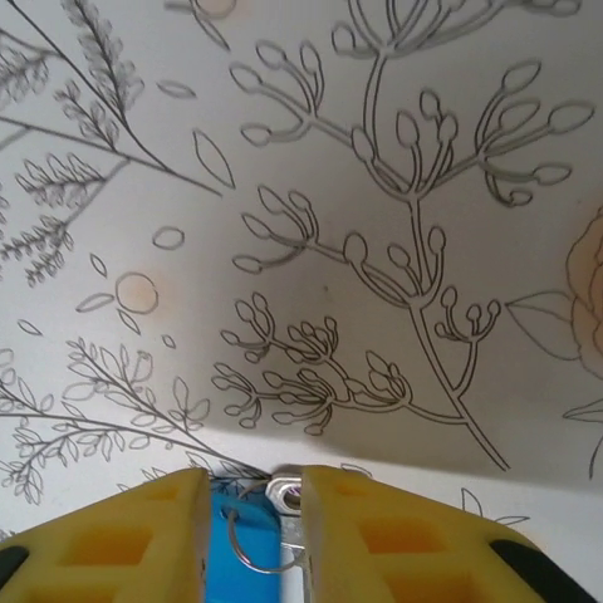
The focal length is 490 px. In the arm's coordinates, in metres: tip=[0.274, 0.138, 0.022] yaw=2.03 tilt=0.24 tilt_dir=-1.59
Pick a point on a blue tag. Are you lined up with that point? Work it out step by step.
Blue tag: pixel (234, 583)
Spot straight below the gripper: (268, 447)
Offset right in the picture ≈ -0.007 m
Offset up in the picture ≈ -0.035 m
Picture right, in the arm's axes = (cos(yaw), sin(yaw)) = (cos(2.03), sin(2.03)) = (-0.443, 0.896)
Picture up, in the arm's axes = (-sin(yaw), cos(yaw)) = (-0.896, -0.443)
Move = offset right × picture right + offset up × picture up = -0.007 × (-0.443, 0.896) + (-0.035) × (-0.896, -0.443) = (0.034, 0.009) m
Target = tip + move = (0.274, 0.138) + (0.034, 0.009) = (0.308, 0.147) m
Distance to move = √(0.034² + 0.009²) = 0.035 m
Lined up (within 0.02 m)? 0.035 ≥ 0.02, so no
